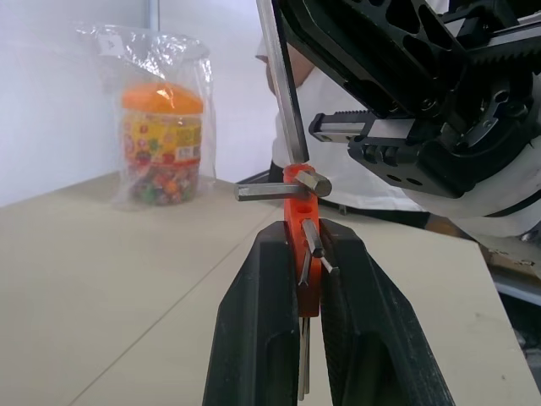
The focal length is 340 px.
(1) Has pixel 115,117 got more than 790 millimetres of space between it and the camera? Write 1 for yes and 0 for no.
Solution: 0
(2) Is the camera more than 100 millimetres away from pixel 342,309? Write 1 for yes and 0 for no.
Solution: 0
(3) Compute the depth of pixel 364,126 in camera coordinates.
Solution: 123 millimetres
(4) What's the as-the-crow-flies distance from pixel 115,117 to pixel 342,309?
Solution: 635 millimetres
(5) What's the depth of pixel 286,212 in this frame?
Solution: 94 millimetres
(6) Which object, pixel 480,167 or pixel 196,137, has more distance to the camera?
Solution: pixel 196,137
